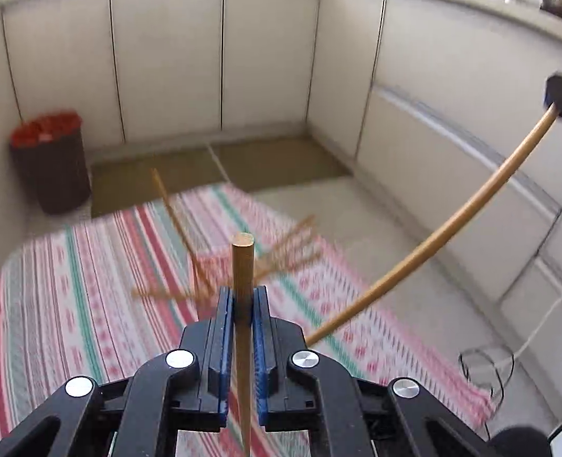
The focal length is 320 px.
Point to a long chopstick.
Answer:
[455,221]

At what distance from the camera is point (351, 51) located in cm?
104.0

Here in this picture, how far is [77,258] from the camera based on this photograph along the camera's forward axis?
1.595 ft

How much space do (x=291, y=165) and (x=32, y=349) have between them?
1119mm

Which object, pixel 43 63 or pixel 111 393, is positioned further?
pixel 43 63

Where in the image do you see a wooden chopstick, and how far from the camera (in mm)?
[243, 263], 106 mm

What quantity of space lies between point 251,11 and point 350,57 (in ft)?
1.35

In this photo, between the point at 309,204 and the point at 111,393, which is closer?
the point at 111,393

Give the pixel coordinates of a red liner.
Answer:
[46,128]

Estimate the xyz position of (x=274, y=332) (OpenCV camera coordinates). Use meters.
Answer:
(-0.002, 0.032, 0.097)

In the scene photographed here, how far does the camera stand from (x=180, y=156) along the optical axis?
1.26 m

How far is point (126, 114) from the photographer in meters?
1.07

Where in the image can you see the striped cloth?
(98, 294)

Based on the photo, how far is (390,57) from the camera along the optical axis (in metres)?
0.89

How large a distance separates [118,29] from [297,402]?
1190 mm

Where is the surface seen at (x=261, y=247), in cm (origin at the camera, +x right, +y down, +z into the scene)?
(-3.4, 3.4, 56.9)

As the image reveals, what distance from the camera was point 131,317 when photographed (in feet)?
1.40

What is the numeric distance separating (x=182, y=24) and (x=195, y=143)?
506 mm

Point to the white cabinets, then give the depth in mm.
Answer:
(167,53), 989 mm

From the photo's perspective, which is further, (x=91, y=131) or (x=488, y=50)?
(x=91, y=131)

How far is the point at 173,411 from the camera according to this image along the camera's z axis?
0.07 m

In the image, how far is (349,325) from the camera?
1.524 ft
